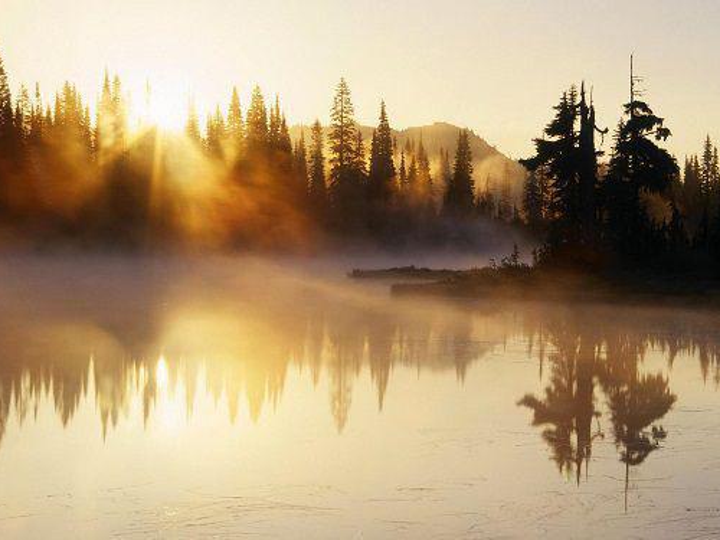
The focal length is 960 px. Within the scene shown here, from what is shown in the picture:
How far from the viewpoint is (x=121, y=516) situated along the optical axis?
391 inches

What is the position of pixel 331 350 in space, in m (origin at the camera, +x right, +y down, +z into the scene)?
(-0.70, 2.02, 23.98)

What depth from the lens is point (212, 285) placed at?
58942 millimetres

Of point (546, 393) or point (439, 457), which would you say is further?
point (546, 393)

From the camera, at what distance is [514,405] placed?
16492 millimetres

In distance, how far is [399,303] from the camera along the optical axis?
41.8 metres

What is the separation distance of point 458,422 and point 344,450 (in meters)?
2.58

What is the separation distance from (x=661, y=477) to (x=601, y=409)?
14.8 ft

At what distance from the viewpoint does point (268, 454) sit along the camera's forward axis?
1275 centimetres

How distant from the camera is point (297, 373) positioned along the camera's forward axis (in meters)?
20.0

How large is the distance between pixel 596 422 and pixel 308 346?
1121 centimetres

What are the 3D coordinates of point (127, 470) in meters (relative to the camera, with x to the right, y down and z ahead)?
(-2.90, 2.50, 11.95)

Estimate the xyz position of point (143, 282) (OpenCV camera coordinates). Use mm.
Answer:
(-13548, 811, 59928)

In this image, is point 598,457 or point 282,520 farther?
point 598,457

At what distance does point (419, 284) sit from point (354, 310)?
12.4 metres

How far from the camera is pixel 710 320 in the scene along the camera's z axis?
1270 inches

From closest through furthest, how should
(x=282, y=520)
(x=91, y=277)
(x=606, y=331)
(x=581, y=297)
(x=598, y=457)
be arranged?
(x=282, y=520)
(x=598, y=457)
(x=606, y=331)
(x=581, y=297)
(x=91, y=277)

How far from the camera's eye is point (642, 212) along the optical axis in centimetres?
5036

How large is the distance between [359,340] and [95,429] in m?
12.7

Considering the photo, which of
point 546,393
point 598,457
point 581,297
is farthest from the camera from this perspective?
point 581,297

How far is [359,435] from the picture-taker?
1398cm

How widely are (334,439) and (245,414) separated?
8.15 feet

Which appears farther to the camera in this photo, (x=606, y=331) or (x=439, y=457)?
(x=606, y=331)
